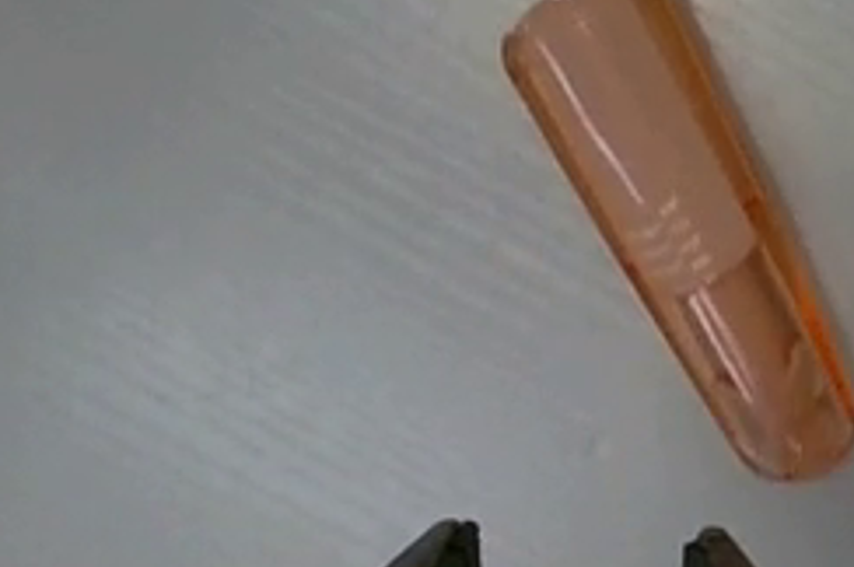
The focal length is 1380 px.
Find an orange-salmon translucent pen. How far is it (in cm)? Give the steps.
Position in the image: (610, 64)
Endpoints: (623, 264), (764, 194)
Size in pixels = √((764 - 623)² + (264 - 194)²) = 157 px
True size ≈ 2.4 cm
Distance = focal length × true size / size in pixels = 1380 × 2.4 / 157 = 21.1 cm
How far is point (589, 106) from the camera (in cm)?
20.6
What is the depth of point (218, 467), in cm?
24.7
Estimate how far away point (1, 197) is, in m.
0.241
